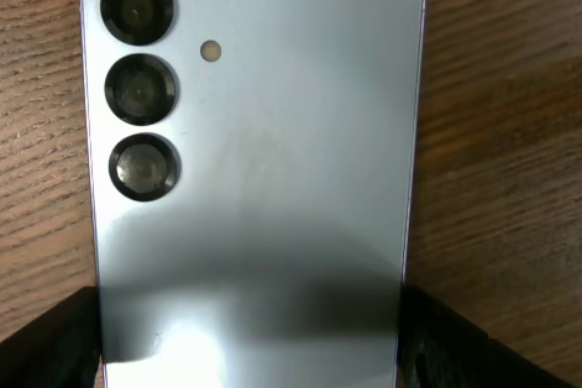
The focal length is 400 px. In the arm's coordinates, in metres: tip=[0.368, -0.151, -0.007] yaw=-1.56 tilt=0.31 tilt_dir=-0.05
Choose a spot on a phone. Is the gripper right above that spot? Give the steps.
Phone: at (252, 43)
Going straight down, the gripper lands at: (247, 308)
Gap right in the image ≈ 0.001 m
Gap up in the image ≈ 0.061 m
Image right, in the arm's axes = (cos(yaw), sin(yaw)) = (cos(-1.56), sin(-1.56)) = (0.011, -1.000)
Image up, in the arm's axes = (-sin(yaw), cos(yaw)) = (1.000, 0.011)
Move = gap right × image right + gap up × image up = 0.001 × (0.011, -1.000) + 0.061 × (1.000, 0.011) = (0.061, 0.000) m
Goal = tip + move = (0.368, -0.151) + (0.061, 0.000) = (0.429, -0.151) m
Length of the move = √(0.061² + 0.000²) = 0.061 m
Lined up (within 0.02 m)? 0.061 ≥ 0.02, so no
